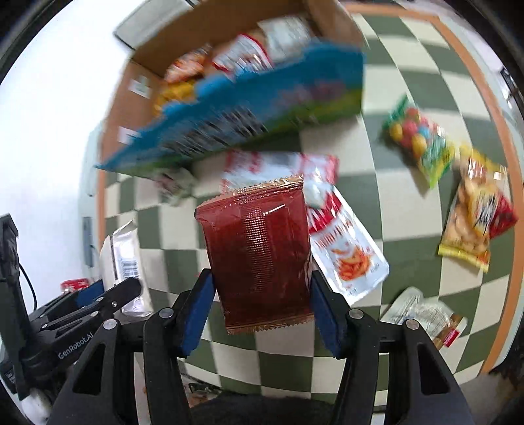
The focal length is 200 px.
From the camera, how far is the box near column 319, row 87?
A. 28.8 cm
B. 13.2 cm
B
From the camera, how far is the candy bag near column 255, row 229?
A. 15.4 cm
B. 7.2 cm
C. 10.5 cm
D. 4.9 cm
C
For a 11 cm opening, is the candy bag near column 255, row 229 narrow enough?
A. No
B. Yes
B
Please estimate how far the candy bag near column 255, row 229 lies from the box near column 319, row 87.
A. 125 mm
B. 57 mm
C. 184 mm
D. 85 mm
A
